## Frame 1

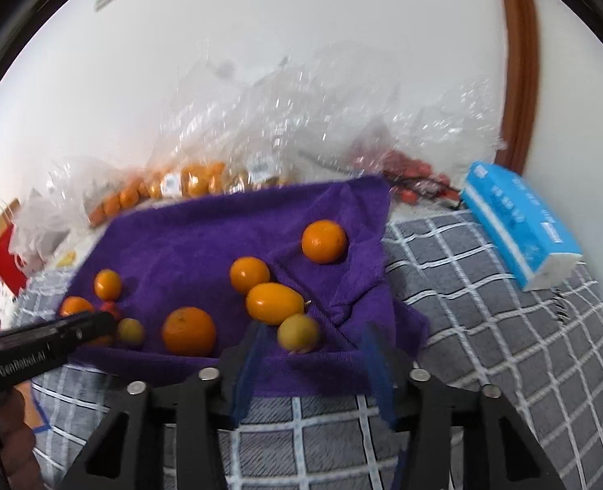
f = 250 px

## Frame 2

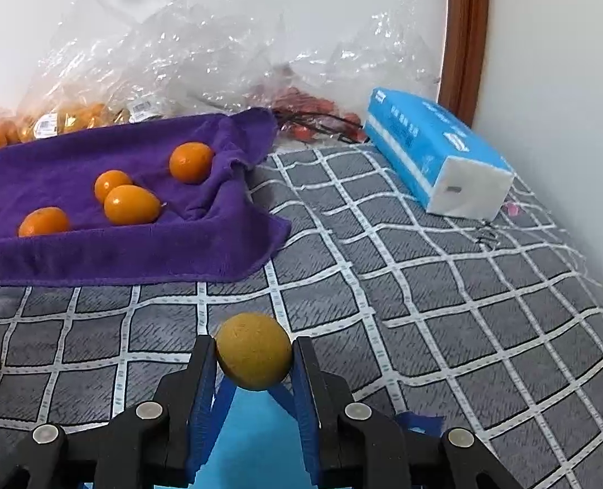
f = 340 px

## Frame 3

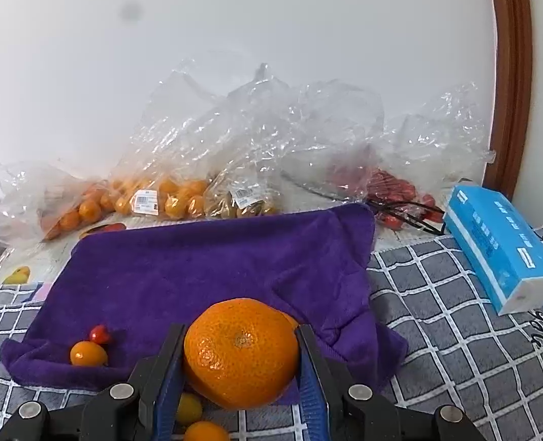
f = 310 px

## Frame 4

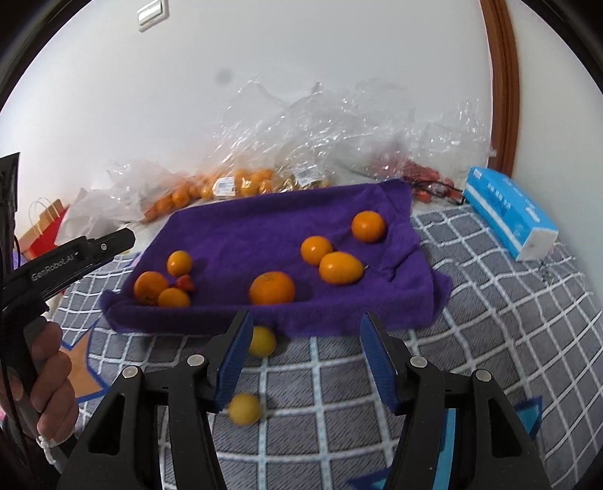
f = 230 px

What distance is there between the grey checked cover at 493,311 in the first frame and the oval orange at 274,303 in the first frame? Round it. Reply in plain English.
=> It's about 18 centimetres.
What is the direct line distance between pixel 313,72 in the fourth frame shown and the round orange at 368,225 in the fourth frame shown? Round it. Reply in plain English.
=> Around 35 centimetres.
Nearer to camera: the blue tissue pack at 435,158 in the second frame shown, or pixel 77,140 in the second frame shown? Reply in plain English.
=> That would be the blue tissue pack at 435,158 in the second frame shown.
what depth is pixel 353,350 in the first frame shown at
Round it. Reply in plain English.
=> Around 13 centimetres.
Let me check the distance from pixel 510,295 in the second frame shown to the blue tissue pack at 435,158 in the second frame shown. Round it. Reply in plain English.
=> I get 12 centimetres.
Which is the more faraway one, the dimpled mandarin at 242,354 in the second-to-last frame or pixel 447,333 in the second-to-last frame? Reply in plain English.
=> Pixel 447,333 in the second-to-last frame lies farther out.
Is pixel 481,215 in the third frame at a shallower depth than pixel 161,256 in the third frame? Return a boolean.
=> true
